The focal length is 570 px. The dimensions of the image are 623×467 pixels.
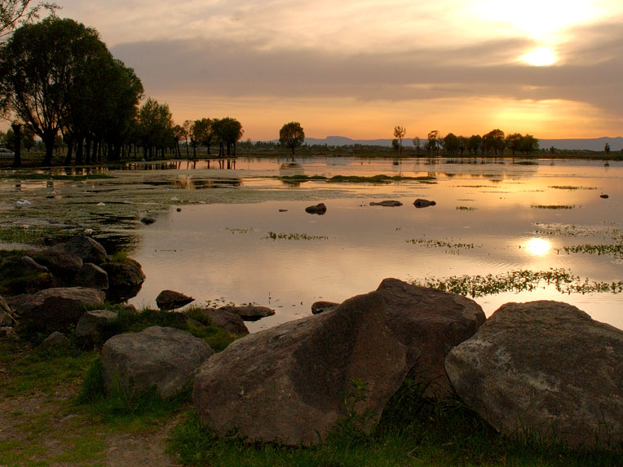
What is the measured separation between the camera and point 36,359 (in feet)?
39.1

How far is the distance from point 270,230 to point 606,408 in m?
28.3

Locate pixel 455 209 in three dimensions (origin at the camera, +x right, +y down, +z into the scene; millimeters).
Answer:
(11969, -2053, 47105)

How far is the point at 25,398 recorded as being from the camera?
1009 cm

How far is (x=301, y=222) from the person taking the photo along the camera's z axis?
3845 cm

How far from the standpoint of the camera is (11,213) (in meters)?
40.1

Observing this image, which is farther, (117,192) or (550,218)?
(117,192)

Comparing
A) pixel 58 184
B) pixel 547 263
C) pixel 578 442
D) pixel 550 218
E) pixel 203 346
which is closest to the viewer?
pixel 578 442

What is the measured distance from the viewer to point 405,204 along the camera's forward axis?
166 feet

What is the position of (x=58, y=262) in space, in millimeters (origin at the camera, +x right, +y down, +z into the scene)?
(-9077, 992, 21252)

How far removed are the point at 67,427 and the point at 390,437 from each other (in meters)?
4.76

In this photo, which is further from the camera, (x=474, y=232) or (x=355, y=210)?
(x=355, y=210)

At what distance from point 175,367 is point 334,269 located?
48.0 feet

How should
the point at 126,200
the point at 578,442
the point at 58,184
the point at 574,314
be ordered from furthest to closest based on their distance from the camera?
the point at 58,184
the point at 126,200
the point at 574,314
the point at 578,442

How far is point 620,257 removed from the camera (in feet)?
86.2

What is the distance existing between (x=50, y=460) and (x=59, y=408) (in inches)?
76.7

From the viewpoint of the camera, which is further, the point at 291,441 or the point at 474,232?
the point at 474,232

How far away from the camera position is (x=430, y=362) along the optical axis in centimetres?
948

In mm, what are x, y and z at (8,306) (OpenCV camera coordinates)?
(-7840, 1877, 15474)

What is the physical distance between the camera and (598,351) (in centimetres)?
804

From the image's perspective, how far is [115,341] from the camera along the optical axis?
10208 millimetres

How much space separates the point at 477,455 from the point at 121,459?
15.5 feet

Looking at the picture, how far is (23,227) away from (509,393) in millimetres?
31165
